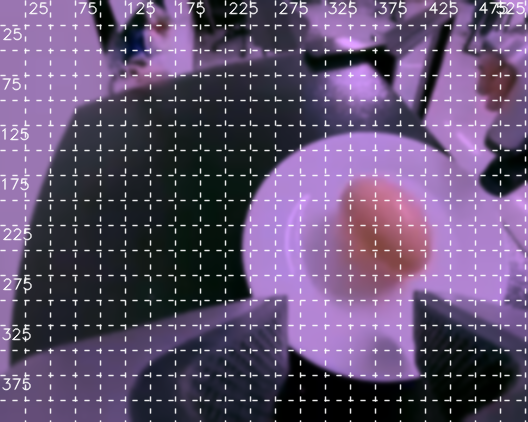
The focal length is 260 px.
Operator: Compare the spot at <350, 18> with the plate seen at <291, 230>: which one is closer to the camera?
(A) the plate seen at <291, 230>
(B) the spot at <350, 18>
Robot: (A) the plate seen at <291, 230>
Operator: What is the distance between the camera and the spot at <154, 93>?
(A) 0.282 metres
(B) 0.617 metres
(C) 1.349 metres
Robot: (A) 0.282 metres
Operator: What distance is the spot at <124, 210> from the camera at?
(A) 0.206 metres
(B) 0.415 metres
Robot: (A) 0.206 metres
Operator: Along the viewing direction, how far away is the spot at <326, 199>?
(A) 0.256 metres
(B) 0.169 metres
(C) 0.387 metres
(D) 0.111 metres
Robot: (B) 0.169 metres
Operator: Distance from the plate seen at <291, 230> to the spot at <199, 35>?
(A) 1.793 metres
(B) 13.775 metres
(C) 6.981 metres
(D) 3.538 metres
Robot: (D) 3.538 metres
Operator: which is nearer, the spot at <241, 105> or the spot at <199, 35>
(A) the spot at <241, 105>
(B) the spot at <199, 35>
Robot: (A) the spot at <241, 105>
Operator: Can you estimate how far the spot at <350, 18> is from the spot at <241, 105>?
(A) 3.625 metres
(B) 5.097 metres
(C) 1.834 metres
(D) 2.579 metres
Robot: (A) 3.625 metres
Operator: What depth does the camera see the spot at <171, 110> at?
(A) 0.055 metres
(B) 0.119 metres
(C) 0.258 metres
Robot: (C) 0.258 metres
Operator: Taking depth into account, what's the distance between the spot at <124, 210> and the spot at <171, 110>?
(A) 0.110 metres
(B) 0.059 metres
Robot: (A) 0.110 metres
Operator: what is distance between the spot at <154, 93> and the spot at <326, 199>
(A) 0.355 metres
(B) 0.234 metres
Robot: (B) 0.234 metres
